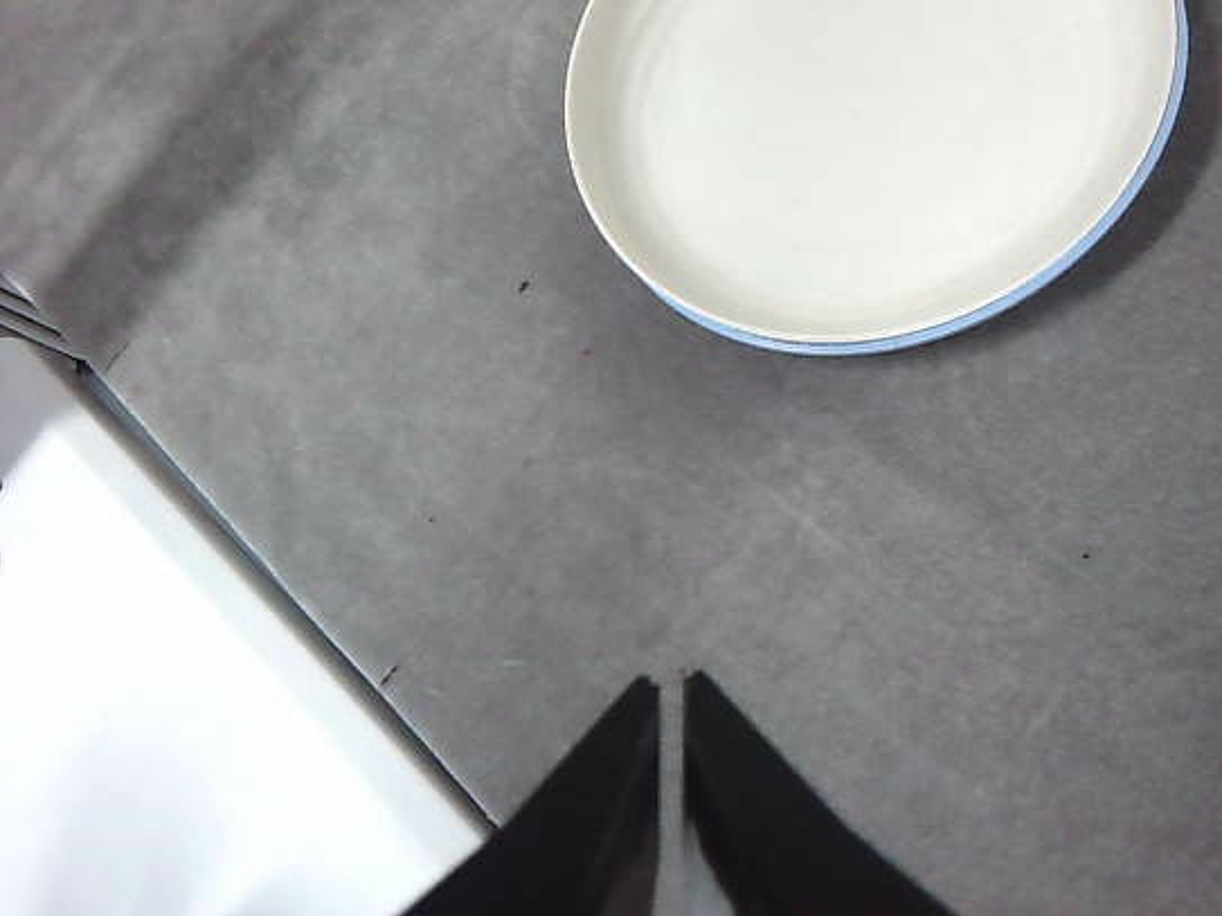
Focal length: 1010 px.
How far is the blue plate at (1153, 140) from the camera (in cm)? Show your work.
Real size ≈ 19.9 cm
Edges: (565, 141), (1169, 141)
Apparent size = 1169 − 565 = 604 px
Distance = focal length × real size / apparent size = 1010 × 19.9 / 604 = 33.3 cm
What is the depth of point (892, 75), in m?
0.363
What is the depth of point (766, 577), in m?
0.335
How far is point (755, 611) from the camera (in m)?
0.334
